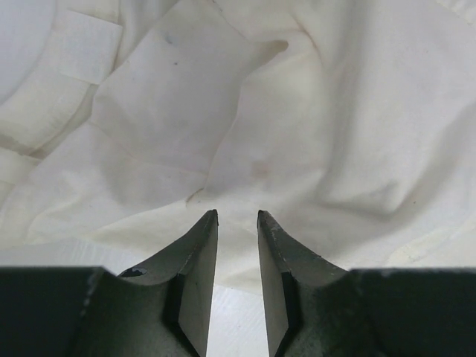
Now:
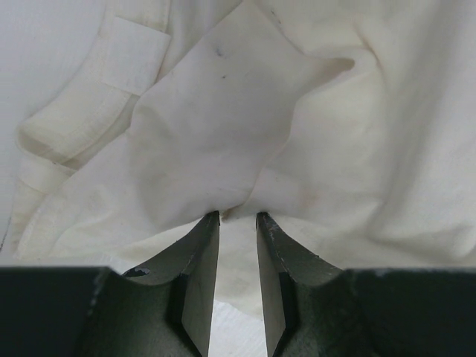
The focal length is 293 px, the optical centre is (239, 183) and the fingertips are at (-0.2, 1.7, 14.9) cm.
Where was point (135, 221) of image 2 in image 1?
[104, 203]
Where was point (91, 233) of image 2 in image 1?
[62, 218]
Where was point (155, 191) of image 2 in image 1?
[120, 175]
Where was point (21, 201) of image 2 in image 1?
out of view
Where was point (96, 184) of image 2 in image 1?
[62, 171]
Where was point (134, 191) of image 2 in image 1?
[100, 175]
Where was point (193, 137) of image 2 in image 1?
[152, 121]
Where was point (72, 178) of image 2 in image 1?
[38, 167]
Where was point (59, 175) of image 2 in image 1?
[26, 165]
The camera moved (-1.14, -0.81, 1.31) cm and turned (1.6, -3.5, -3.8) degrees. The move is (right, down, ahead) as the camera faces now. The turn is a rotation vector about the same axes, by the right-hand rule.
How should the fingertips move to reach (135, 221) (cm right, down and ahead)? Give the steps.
Match in image 1: (104, 203)
Lens distortion: small
Without the rotation = (104, 203) rotated by (-1.6, 3.5, 3.8) degrees = (124, 202)
Disparity in y = 202 - 221 = -19 px
Pixels from centre = 202 - 183 = 19 px
Depth = (focal length · move down - pixels from centre · move ahead) / disparity = (293 · (-0.81) - 19 · 1.31) / (-19) = (-237.33 - 24.89) / (-19) = -262.22 / (-19) = 13.8 cm
Right of the camera = (x - centre x) · depth / focal length = (135 - 239) · 13.8 / 293 = -4.9 cm
Down from the camera = (y - centre y) · depth / focal length = (221 - 183) · 13.8 / 293 = 1.8 cm
From the fingertips = (right, down, depth) - fingertips = (-4.9, 1.8, 13.8) - (-0.2, 1.7, 14.9) = (-4.7, 0.1, -1.1) cm
Would closing now pinch that exact spot? maybe
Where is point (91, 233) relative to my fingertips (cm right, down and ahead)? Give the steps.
Match in image 1: (62, 218)
Lens distortion: small
Without the rotation = (62, 218) rotated by (-1.6, 3.5, 3.8) degrees = (83, 214)
Disparity in y = 214 - 233 = -19 px
Pixels from centre = 214 - 183 = 31 px
Depth = (focal length · move down - pixels from centre · move ahead) / disparity = (293 · (-0.81) - 31 · 1.31) / (-19) = (-237.33 - 40.61) / (-19) = -277.94 / (-19) = 14.6 cm
Right of the camera ≈ -7.5 cm
Down from the camera ≈ 2.6 cm
From the fingertips = (right, down, depth) - fingertips = (-7.5, 2.6, 14.6) - (-0.2, 1.7, 14.9) = (-7.3, 0.9, -0.3) cm
Would closing now pinch that exact spot? no
